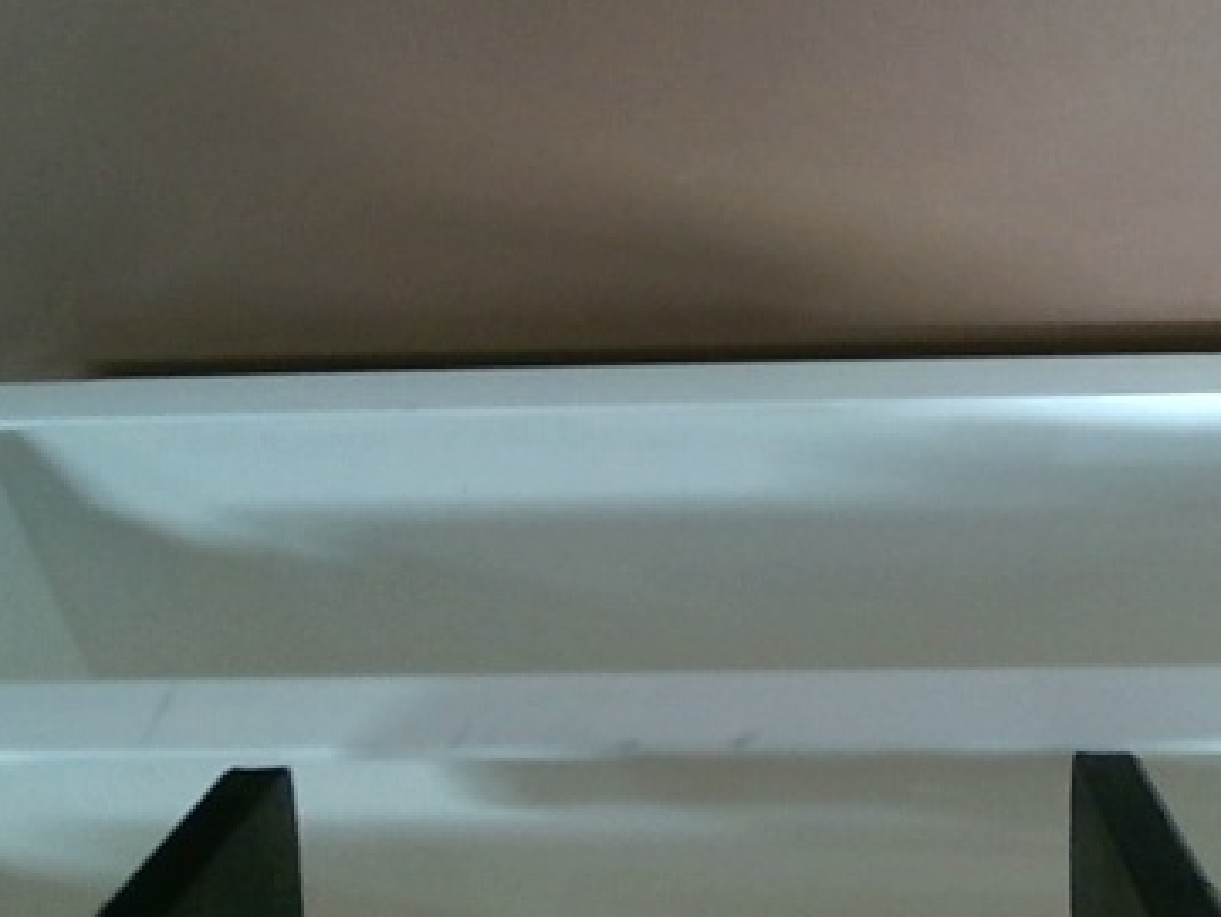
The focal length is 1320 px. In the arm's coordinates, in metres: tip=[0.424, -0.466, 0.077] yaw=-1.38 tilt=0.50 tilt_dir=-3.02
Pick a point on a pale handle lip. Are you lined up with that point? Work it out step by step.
Pale handle lip: pixel (698, 712)
Where the gripper would land: (692, 787)
Error right in the image ≈ 0.000 m
Error up in the image ≈ 0.012 m
Image right, in the arm's axes = (cos(yaw), sin(yaw)) = (cos(-1.38), sin(-1.38)) = (0.190, -0.982)
Image up, in the arm's axes = (-sin(yaw), cos(yaw)) = (0.982, 0.190)
Move = error right · image right + error up · image up = 0.000 · (0.190, -0.982) + 0.012 · (0.982, 0.190) = (0.012, 0.002) m
Goal = tip + move = (0.424, -0.466) + (0.012, 0.002) = (0.436, -0.464) m
Length of the move = √(0.012² + 0.002²) = 0.012 m
Lined up (within 0.02 m)? 0.012 < 0.02, so yes
